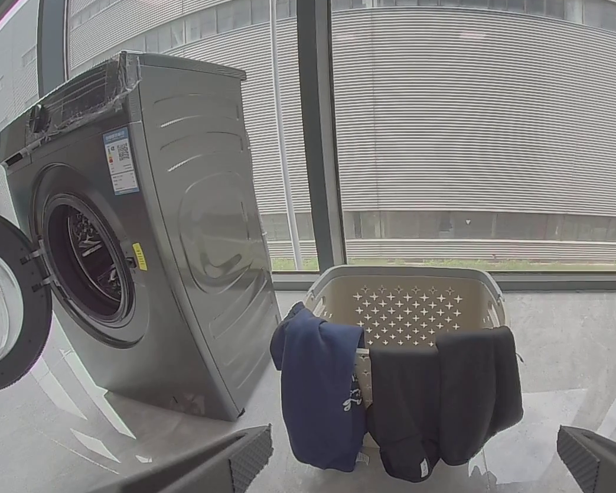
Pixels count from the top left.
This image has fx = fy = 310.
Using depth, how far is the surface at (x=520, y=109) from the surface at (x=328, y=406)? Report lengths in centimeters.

116.7

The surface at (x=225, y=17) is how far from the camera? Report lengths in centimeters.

110.9

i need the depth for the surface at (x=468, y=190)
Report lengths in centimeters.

108.9

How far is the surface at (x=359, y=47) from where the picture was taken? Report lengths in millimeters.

1028

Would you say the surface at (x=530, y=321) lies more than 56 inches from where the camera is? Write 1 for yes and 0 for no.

0

